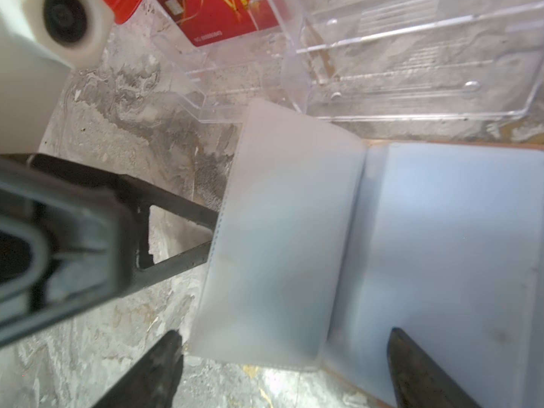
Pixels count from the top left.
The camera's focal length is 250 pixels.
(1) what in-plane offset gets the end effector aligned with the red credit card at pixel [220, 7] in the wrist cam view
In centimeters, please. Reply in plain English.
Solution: Move 4.1 centimeters left and 11.6 centimeters up.
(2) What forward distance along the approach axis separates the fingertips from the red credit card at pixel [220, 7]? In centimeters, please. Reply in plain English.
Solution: Roughly 12.0 centimeters.
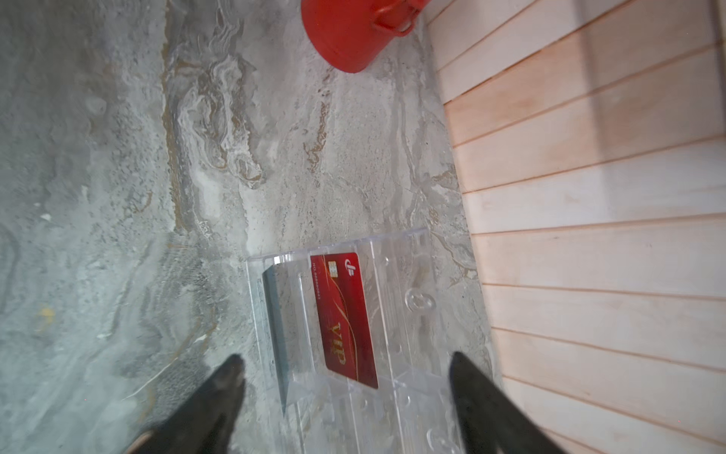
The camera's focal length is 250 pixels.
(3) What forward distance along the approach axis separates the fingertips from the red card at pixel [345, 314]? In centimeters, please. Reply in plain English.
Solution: Roughly 7.1 centimeters.
